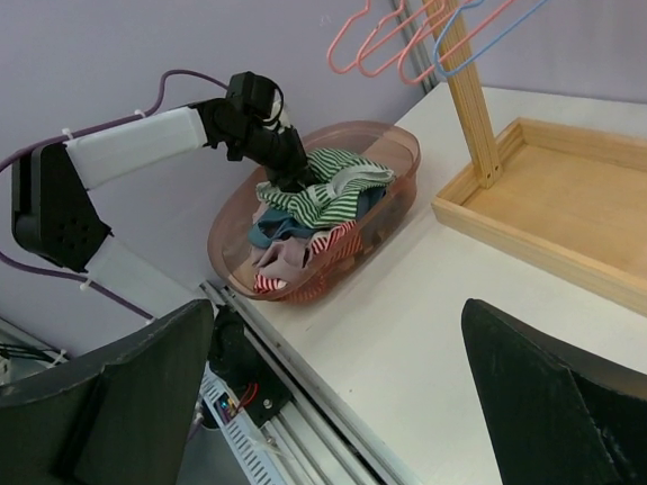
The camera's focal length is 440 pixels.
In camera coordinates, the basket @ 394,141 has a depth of 844 mm.
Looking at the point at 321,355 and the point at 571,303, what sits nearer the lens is the point at 571,303.
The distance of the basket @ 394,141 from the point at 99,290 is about 570 mm.
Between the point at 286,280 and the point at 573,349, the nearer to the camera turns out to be the point at 573,349.
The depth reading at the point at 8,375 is 1081 mm.
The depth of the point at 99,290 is 523 mm.
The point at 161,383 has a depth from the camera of 107 mm.
